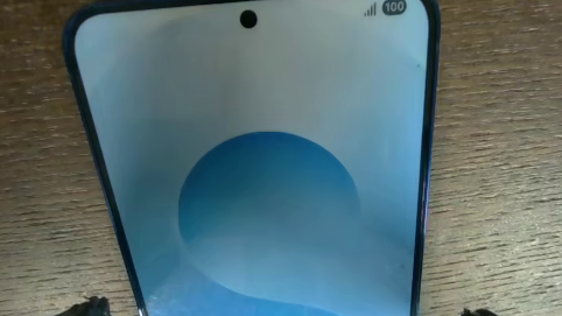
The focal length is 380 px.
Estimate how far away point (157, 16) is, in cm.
7.3
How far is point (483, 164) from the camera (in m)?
0.100
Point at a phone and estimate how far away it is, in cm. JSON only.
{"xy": [254, 91], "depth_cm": 8.0}
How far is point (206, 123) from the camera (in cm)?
8.2
